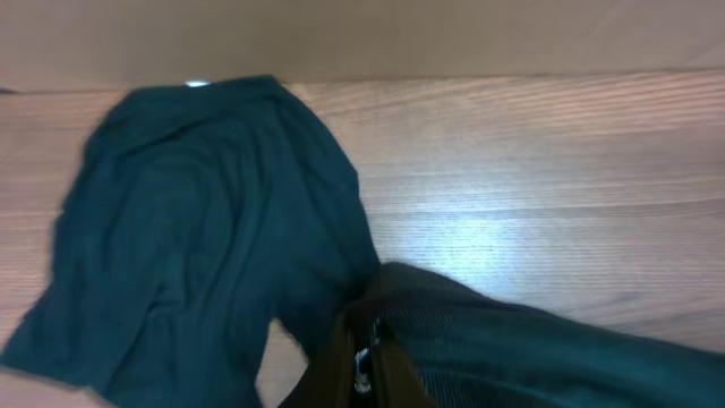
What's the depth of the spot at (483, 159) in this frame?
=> Somewhere near 42.1 cm.
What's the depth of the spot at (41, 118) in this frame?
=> Somewhere near 46.5 cm.
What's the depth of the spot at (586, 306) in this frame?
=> Somewhere near 38.0 cm.
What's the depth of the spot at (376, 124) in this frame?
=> Somewhere near 43.7 cm.
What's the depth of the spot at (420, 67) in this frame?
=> Somewhere near 41.6 cm.
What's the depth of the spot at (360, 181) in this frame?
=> Somewhere near 42.2 cm.
